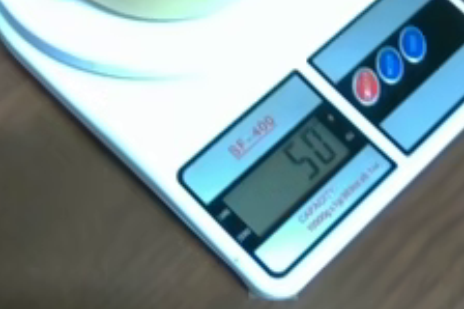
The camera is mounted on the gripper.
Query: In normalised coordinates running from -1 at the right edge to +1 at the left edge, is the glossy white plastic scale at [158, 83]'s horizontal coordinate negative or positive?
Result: positive
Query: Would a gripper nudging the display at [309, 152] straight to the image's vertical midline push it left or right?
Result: left
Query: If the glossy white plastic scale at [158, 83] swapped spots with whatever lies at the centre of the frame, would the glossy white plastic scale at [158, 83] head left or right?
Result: right
